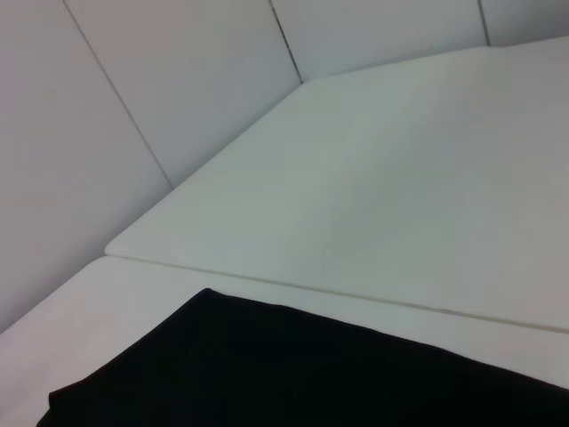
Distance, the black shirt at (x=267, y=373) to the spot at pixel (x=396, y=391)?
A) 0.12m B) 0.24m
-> A
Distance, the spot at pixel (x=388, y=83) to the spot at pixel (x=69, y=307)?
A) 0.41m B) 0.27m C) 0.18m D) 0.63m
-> D
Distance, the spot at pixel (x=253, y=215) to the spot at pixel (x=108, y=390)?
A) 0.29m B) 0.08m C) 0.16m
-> A
